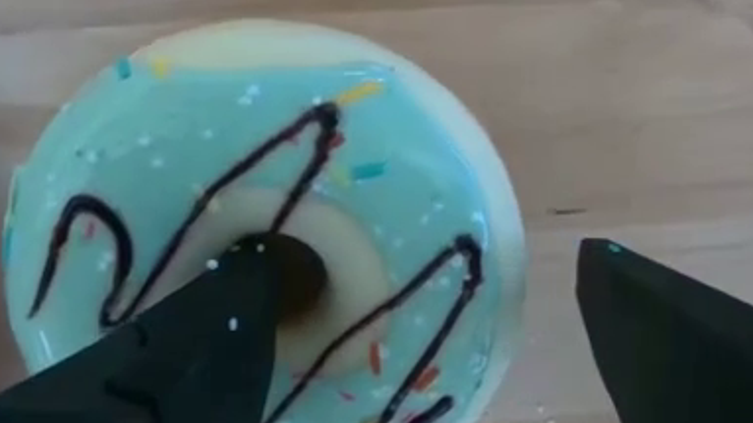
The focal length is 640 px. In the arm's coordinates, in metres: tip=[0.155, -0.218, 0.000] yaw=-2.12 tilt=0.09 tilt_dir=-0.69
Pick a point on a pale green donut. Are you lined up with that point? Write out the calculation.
Pale green donut: at (398, 199)
Spot straight below the gripper: (427, 263)
Offset right in the image ≈ -0.006 m
Offset up in the image ≈ 0.016 m
Image right, in the arm's axes = (cos(yaw), sin(yaw)) = (cos(-2.12), sin(-2.12)) = (-0.522, -0.853)
Image up, in the arm's axes = (-sin(yaw), cos(yaw)) = (0.853, -0.522)
Move = offset right × image right + offset up × image up = -0.006 × (-0.522, -0.853) + 0.016 × (0.853, -0.522) = (0.017, -0.003) m
New position = tip + move = (0.155, -0.218) + (0.017, -0.003) = (0.172, -0.221) m
Distance to move = √(0.017² + (-0.003)²) = 0.017 m
Lined up (within 0.02 m)? 0.017 < 0.02, so yes
